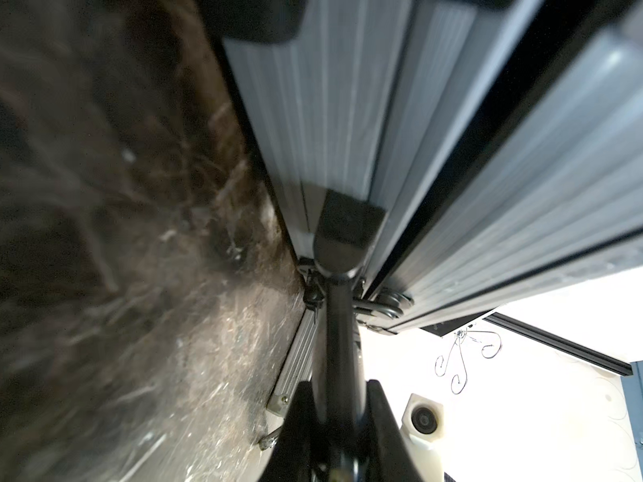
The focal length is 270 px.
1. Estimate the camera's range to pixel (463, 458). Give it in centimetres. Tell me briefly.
Close to 68.0 centimetres.
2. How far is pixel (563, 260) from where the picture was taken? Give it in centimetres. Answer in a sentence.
That's 5.7 centimetres.
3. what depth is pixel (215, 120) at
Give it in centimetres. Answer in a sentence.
Its depth is about 6.7 centimetres.
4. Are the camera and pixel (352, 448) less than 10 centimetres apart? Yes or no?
yes
